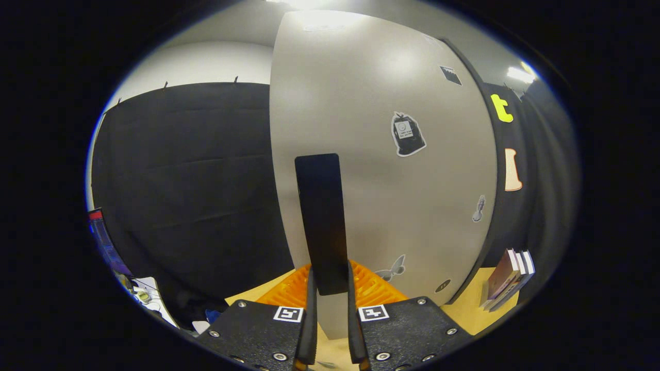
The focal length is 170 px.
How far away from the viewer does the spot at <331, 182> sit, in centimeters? ~12.1 centimeters
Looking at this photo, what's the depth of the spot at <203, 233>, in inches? ~27.4 inches
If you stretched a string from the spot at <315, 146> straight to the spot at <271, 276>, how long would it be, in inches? ~46.8 inches
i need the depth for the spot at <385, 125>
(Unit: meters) ~0.146 meters
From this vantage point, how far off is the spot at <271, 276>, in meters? ~0.981 meters
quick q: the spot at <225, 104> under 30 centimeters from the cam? nope
